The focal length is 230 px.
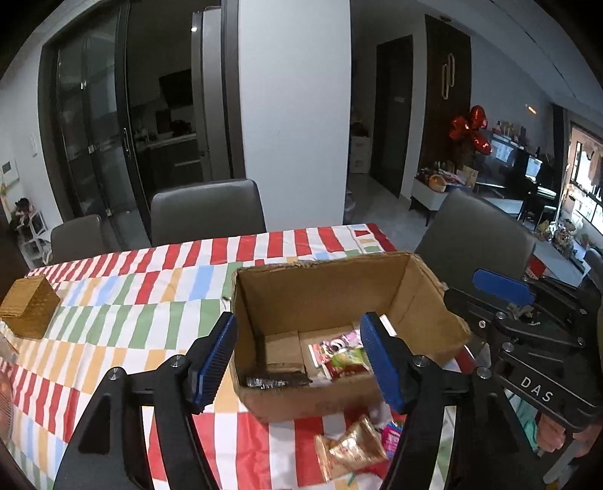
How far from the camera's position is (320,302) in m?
0.31

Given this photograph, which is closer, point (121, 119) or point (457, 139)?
point (121, 119)

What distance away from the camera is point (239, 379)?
171 mm

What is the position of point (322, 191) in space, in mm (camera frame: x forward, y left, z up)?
(1383, -144, 397)

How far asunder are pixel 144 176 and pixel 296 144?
2.68m

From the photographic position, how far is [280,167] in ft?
4.10

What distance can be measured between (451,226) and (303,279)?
634 mm

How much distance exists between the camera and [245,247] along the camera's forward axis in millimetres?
562

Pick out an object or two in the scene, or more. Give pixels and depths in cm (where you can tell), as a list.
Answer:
- small pink pack (392, 437): 19.8 cm
- gold bag (351, 449): 18.7 cm
- tabletop (151, 287): 44.6 cm
- dark pack (277, 381)
- small woven basket (28, 305)
- box (320, 302): 31.4 cm

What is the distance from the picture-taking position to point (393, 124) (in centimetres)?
247.9

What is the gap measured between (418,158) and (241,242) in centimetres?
228.6

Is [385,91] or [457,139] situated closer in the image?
[457,139]

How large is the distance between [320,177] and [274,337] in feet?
3.81

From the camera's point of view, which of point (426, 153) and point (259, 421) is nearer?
point (259, 421)

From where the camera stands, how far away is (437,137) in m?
1.88

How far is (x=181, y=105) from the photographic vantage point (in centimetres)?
254.5

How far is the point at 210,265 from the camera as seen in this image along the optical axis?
50.7 centimetres

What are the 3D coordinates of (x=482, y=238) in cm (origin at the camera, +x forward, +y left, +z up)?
(54.3, -56.3, 5.4)
